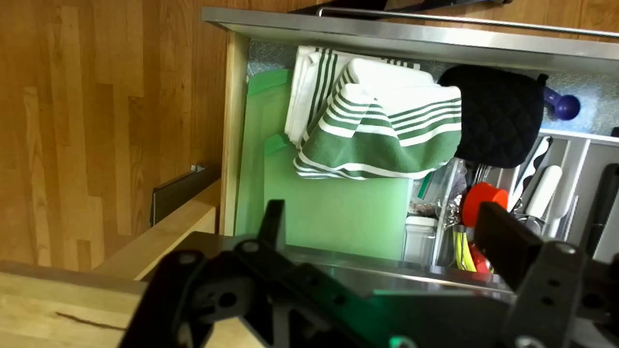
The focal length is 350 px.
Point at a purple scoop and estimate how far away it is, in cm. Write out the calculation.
Position in the image: (566, 107)
Edge pixels: (545, 100), (579, 111)
Size in the image = √((579 − 545)² + (111 − 100)²) = 36 px
Actual size ≈ 6.5 cm
Distance = focal length × actual size ÷ size in the image = 350 × 6.5 ÷ 36 = 63.2 cm
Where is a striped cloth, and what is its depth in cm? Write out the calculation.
Position in the image: (387, 137)
Edge pixels: (376, 177), (379, 61)
Size in the image = √((379 − 376)² + (177 − 61)²) = 116 px
Actual size ≈ 19.7 cm
Distance = focal length × actual size ÷ size in the image = 350 × 19.7 ÷ 116 = 59.4 cm
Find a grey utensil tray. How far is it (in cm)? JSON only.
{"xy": [595, 156], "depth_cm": 65.8}
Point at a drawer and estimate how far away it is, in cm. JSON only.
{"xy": [410, 34], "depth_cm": 48.0}
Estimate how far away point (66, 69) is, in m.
1.269
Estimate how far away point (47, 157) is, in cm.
136.2
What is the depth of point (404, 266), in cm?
50.3
